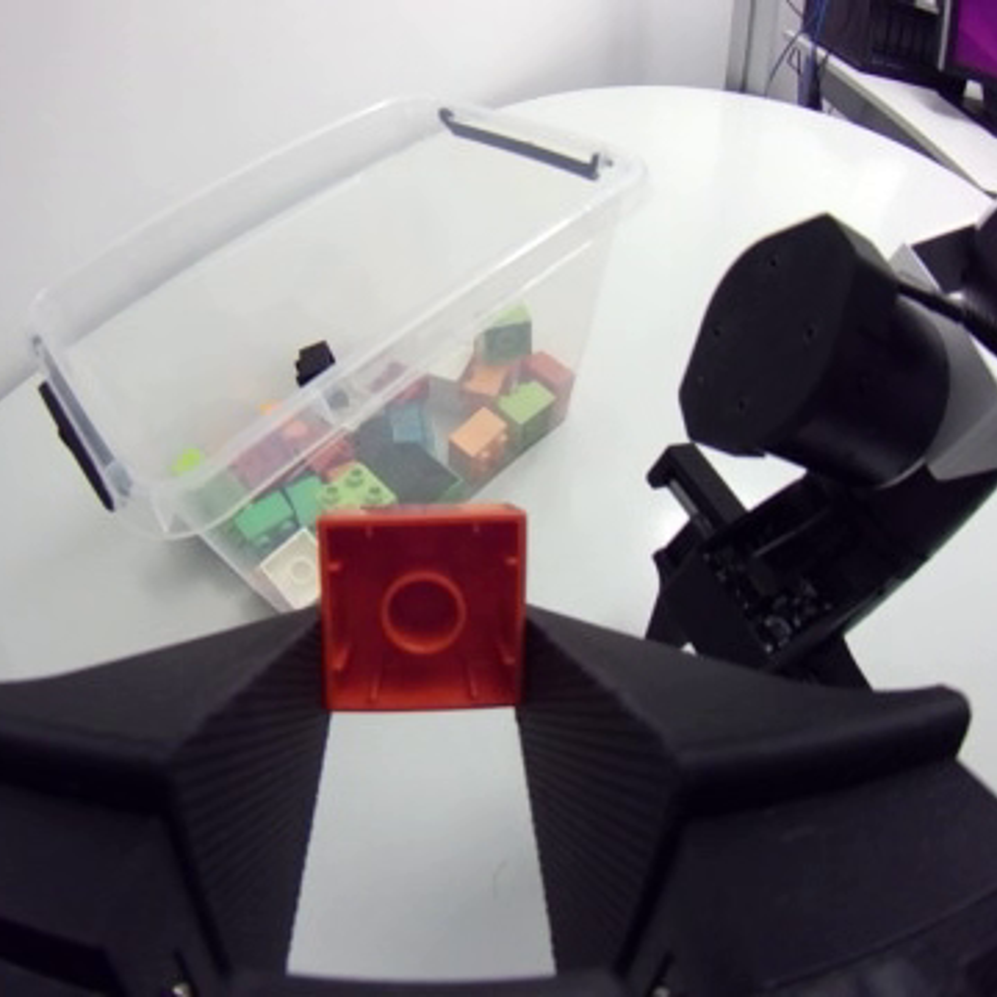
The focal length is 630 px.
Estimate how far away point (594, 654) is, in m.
0.07
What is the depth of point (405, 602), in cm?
9.6
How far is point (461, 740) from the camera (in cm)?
28.9
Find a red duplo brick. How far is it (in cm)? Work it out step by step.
Pixel: (425, 607)
Opposite edges: (319, 607), (524, 607)
Apparent size = 524 - 319 = 205 px
Physical size: about 3.2 cm
Depth = focal length * physical size / apparent size = 630 * 3.2 / 205 = 9.8 cm
